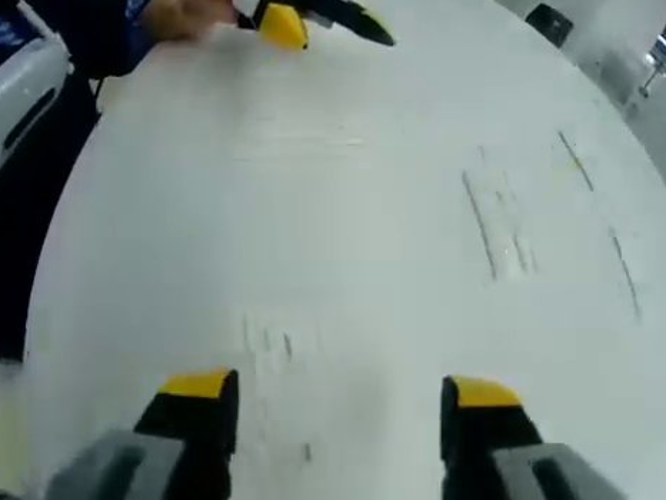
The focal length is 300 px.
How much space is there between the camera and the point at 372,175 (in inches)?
8.58

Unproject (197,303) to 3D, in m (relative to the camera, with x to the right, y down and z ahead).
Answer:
(-0.078, 0.032, 0.159)

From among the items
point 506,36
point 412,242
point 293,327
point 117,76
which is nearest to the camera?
point 293,327

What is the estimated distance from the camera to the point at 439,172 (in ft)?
0.758

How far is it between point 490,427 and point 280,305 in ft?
0.413

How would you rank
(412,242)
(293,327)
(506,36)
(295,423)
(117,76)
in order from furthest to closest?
1. (506,36)
2. (117,76)
3. (412,242)
4. (293,327)
5. (295,423)

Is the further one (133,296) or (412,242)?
(412,242)

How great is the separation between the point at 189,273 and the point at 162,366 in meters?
0.058

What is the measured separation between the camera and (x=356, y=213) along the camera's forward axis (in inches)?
7.90

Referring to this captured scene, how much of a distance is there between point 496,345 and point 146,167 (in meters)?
0.284

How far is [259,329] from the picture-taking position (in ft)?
0.522

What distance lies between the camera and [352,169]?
21.8 centimetres

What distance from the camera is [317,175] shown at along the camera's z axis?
0.211 meters

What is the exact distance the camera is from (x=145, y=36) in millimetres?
264

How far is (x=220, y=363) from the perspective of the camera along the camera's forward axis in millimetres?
147

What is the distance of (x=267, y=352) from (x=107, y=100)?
0.305 meters

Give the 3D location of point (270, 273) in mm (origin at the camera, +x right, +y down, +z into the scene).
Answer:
(-36, 14, 174)

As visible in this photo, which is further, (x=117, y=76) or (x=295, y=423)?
(x=117, y=76)

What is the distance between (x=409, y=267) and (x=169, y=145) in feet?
0.674

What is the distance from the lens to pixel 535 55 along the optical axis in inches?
19.32

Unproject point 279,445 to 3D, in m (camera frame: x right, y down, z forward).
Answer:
(-0.028, 0.103, 0.133)

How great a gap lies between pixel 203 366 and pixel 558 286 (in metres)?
0.266

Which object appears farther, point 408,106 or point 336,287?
point 408,106
